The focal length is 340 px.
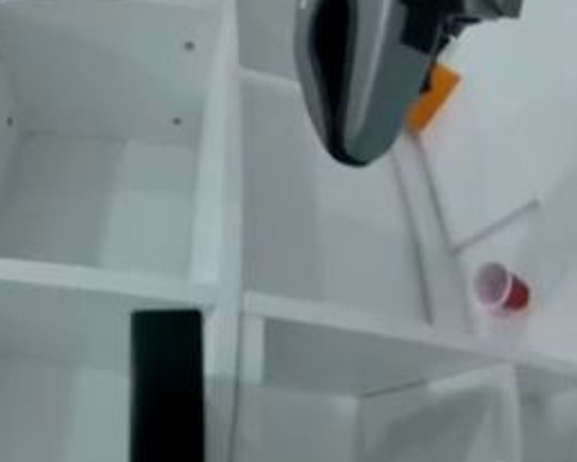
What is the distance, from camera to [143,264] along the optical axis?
0.441 meters

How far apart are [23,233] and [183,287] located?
368mm

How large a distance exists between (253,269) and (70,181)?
12.50 inches

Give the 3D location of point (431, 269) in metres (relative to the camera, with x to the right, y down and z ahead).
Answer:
(0.265, 0.059, 0.673)

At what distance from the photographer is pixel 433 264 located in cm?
68.1

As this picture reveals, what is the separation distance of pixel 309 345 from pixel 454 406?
7.13 inches

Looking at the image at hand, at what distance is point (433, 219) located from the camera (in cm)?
75.0

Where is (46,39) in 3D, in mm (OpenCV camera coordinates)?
(-291, -292, 391)

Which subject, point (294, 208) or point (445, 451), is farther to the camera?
point (294, 208)

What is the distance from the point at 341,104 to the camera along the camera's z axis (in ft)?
0.617

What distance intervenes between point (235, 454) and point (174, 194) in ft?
1.449

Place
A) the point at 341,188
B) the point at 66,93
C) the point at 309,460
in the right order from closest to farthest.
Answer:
the point at 309,460 → the point at 66,93 → the point at 341,188

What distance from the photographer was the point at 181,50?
1.510ft

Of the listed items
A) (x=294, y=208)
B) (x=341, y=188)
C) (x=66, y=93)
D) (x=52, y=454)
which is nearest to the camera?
(x=52, y=454)

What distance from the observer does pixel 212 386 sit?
170mm

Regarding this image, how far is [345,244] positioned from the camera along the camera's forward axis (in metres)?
0.628

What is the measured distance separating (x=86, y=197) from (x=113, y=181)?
5.2 centimetres

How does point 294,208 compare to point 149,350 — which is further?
point 294,208

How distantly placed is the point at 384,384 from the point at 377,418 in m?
0.065

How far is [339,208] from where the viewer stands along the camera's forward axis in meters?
0.671

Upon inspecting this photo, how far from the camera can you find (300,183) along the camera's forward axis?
670 millimetres

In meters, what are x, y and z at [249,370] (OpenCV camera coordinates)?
(-0.019, 0.078, 0.184)
